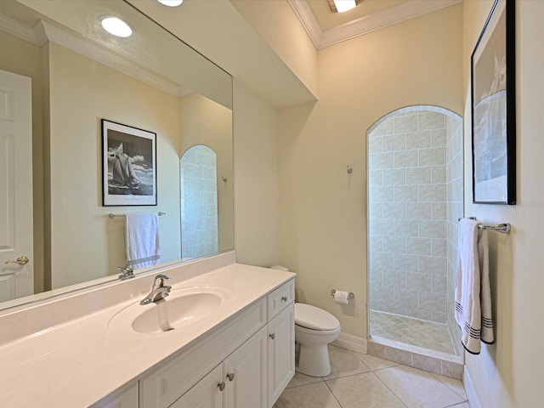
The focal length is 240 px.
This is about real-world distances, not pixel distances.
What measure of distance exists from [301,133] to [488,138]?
1538 millimetres

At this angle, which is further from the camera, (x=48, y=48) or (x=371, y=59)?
(x=371, y=59)

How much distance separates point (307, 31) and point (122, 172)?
189 centimetres

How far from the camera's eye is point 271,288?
1381 mm

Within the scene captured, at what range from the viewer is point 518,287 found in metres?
0.89

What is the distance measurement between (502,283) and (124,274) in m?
1.72

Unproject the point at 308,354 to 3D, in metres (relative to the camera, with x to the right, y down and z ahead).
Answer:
(0.28, 1.17, 1.89)

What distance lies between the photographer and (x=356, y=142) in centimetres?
216

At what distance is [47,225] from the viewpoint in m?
1.02

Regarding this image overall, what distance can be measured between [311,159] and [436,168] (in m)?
1.45

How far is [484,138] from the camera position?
1198 millimetres

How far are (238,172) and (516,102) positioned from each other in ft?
5.39

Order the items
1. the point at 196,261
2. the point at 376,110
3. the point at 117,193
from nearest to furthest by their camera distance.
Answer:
the point at 117,193
the point at 196,261
the point at 376,110

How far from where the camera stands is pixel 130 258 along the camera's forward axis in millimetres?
1286

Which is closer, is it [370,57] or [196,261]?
[196,261]

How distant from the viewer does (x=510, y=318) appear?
95 cm

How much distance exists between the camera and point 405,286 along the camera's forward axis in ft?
9.27

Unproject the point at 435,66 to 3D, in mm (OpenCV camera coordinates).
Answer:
(1258, -1056, 1877)

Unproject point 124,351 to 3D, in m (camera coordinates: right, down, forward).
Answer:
(-0.47, 0.47, 0.78)

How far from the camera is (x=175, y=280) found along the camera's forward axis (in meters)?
1.44

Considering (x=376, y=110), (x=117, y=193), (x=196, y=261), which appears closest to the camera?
(x=117, y=193)

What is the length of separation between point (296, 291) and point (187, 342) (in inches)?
70.1

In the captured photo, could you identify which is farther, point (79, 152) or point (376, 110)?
point (376, 110)
